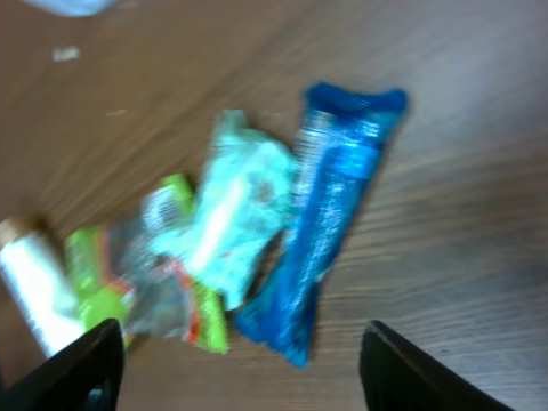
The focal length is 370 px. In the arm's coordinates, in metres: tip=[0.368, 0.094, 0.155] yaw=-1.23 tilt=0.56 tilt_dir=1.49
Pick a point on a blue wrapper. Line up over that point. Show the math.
Blue wrapper: at (351, 120)
Where the gripper would land: (370, 213)
Error right in the picture ≈ -0.009 m
Error up in the picture ≈ 0.057 m
Picture right, in the arm's axes = (cos(yaw), sin(yaw)) = (cos(-1.23), sin(-1.23)) = (0.334, -0.942)
Picture up, in the arm's axes = (-sin(yaw), cos(yaw)) = (0.942, 0.334)
Move = error right × picture right + error up × picture up = -0.009 × (0.334, -0.942) + 0.057 × (0.942, 0.334) = (0.051, 0.028) m
Target = tip + move = (0.368, 0.094) + (0.051, 0.028) = (0.419, 0.122) m
Length of the move = √(0.051² + 0.028²) = 0.058 m
Lined up already (within 0.02 m)? 0.058 ≥ 0.02, so no
